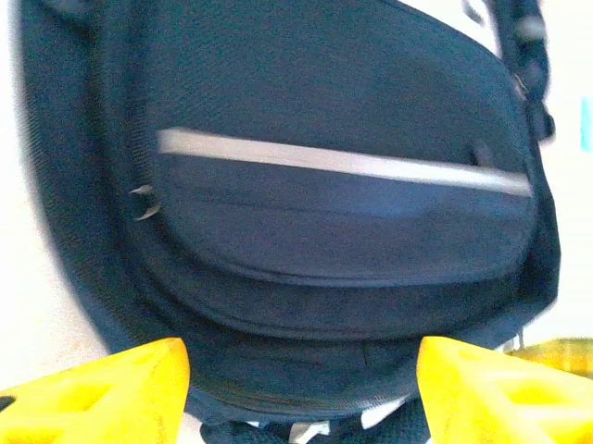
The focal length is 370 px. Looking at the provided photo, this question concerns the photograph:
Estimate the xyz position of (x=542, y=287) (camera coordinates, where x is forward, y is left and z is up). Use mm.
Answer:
(225, -153, -41)

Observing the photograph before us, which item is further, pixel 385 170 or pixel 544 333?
pixel 544 333

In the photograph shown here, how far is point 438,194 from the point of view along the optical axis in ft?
0.65

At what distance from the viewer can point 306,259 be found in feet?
0.54

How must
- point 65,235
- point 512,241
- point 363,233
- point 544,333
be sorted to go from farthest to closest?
point 544,333
point 512,241
point 363,233
point 65,235

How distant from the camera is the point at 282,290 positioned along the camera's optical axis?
16.5 centimetres

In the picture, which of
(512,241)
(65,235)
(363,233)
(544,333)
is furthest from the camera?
(544,333)

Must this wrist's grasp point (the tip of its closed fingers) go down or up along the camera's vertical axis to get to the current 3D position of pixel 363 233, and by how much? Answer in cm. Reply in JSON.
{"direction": "up", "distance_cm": 2.9}

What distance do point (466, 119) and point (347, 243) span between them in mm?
121

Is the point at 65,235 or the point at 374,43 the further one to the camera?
the point at 374,43

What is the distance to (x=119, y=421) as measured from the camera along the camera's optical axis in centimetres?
6.1

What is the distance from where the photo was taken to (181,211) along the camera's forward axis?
14.8 cm

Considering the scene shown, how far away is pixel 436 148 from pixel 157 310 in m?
0.17

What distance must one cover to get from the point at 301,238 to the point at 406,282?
6.1 cm

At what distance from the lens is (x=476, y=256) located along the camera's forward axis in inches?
8.05

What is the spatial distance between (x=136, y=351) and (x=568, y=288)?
1.509 feet

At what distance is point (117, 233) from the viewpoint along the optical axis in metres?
0.15

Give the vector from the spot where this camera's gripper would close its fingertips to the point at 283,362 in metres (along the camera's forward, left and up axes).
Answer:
(0.071, 0.007, -0.029)

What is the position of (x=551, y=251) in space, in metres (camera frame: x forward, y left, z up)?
(0.232, -0.164, -0.019)

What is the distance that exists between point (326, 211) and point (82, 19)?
138mm

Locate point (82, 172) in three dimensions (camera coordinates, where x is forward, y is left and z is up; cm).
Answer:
(15.2, 9.1, 2.1)

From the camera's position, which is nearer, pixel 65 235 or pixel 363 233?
pixel 65 235

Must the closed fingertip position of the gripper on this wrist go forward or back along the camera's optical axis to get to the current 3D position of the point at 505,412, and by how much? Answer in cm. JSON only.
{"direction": "back", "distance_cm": 3.6}

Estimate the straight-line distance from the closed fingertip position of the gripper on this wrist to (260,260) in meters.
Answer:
0.07

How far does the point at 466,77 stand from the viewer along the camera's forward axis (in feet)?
0.76

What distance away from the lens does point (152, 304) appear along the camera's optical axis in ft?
0.50

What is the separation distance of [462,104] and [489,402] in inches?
8.17
